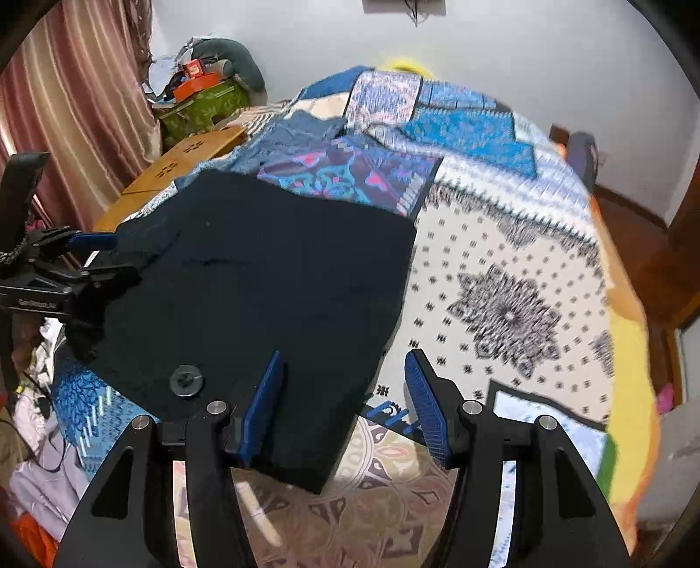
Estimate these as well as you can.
Can you see the bedspread?
yes

Tell which is farther away: pixel (x=430, y=442) or the black button at (x=187, y=381). Tell me briefly. If something is missing from the image, reply "can't see it".
The black button at (x=187, y=381).

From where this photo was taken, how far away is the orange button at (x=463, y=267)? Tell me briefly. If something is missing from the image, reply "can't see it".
can't see it

